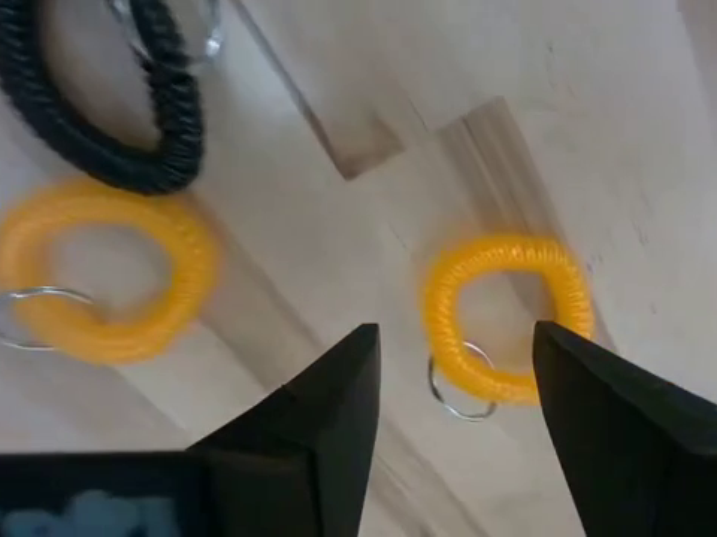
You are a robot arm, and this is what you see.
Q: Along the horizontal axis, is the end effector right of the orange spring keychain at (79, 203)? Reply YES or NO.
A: YES
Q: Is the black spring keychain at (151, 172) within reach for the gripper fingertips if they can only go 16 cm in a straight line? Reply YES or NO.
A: YES
